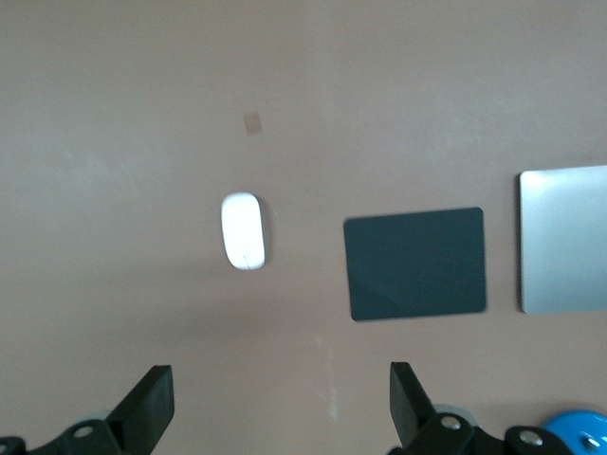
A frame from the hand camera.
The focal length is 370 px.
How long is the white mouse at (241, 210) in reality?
roughly 4.7 in
